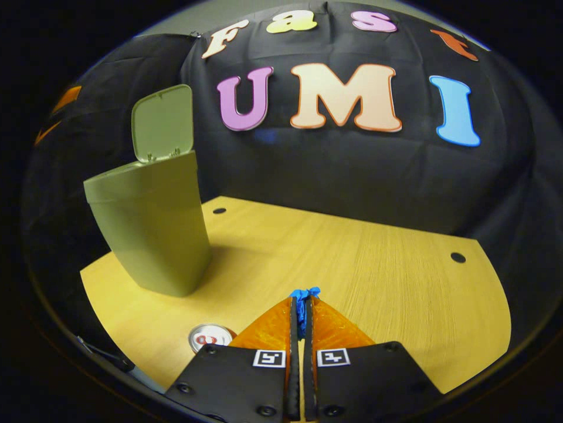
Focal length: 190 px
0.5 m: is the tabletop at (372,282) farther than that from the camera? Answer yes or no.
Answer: no
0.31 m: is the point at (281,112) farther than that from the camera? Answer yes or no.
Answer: yes
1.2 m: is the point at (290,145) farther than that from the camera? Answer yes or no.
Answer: no
